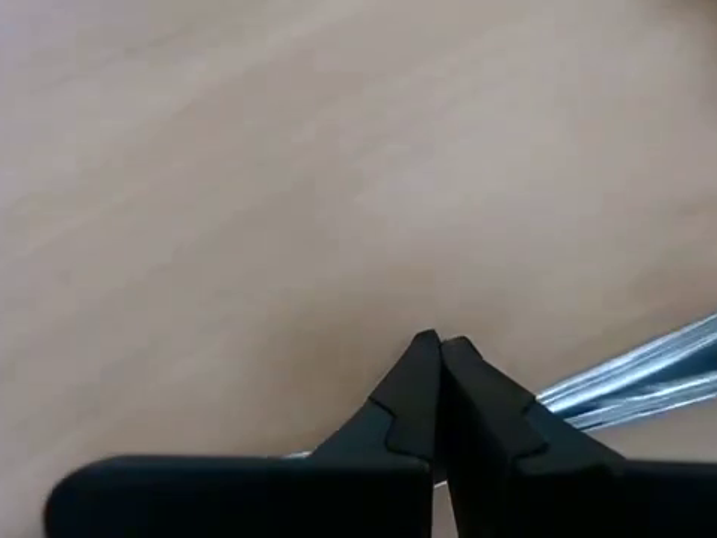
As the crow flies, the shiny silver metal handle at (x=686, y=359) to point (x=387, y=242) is 3 inches.
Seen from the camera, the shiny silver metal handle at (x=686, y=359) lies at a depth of 4 inches.
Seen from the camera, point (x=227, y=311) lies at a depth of 5 inches.
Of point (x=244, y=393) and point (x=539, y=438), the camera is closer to point (x=539, y=438).
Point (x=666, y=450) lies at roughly 4 inches from the camera.
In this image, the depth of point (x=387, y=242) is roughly 4 inches.
